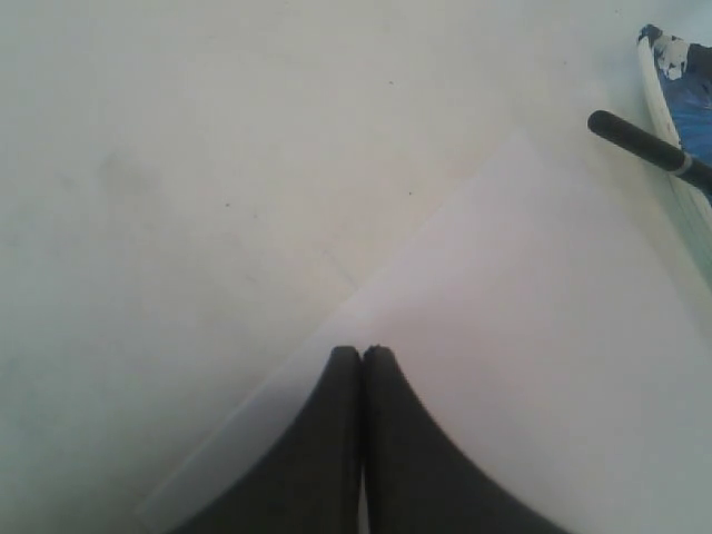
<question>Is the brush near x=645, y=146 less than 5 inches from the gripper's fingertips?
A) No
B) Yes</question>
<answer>A) No</answer>
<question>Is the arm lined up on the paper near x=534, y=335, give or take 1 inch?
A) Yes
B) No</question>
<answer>B) No</answer>
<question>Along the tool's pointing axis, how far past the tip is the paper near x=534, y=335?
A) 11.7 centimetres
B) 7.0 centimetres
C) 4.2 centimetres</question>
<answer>C) 4.2 centimetres</answer>
